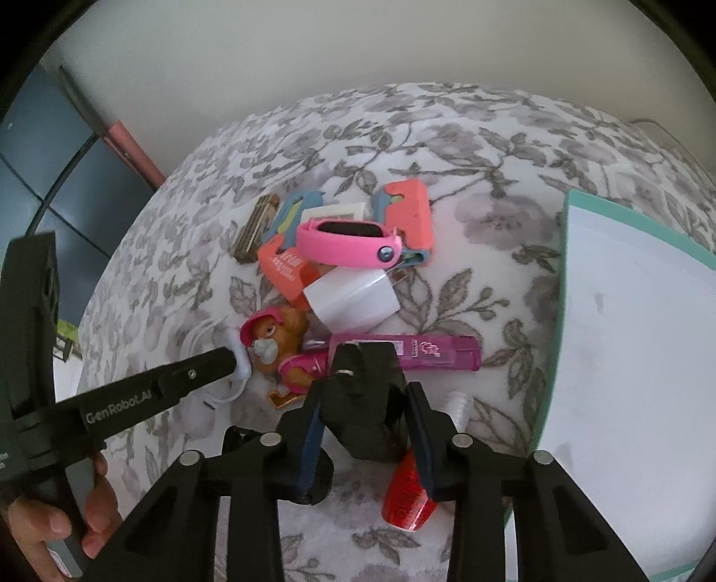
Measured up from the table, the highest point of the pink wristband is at 0.060m.
